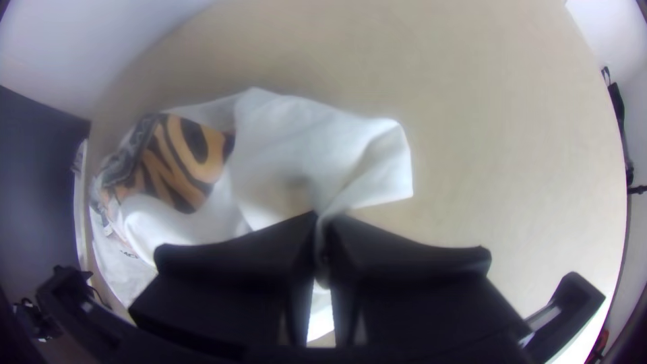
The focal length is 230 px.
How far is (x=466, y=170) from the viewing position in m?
0.14

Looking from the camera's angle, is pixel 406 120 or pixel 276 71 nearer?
pixel 406 120

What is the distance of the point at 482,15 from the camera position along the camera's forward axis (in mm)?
154

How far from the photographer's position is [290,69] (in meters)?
0.21

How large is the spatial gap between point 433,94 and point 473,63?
0.05m

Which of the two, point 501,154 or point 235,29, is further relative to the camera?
point 235,29

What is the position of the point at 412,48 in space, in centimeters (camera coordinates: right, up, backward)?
(7.6, 9.1, -17.3)

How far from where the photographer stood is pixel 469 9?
16.0 centimetres

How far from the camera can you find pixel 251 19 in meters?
0.25

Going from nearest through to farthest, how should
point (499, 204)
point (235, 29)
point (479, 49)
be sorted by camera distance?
point (499, 204) < point (479, 49) < point (235, 29)

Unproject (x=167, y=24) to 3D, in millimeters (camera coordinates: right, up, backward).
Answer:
(-409, 339, -429)

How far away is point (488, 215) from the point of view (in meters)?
0.13

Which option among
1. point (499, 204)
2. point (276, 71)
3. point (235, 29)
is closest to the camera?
point (499, 204)

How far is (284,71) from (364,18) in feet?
0.31

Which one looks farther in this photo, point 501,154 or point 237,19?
point 237,19

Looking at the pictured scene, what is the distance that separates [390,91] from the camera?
0.17 meters

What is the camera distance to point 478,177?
13.8cm

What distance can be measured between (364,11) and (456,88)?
0.12 m

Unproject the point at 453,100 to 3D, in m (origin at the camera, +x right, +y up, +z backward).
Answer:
(0.099, 0.042, -0.154)

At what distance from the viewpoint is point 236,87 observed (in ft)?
0.75

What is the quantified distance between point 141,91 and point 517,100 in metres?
0.55

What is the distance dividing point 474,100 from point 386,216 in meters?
0.11

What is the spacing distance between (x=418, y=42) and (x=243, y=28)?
0.21 m
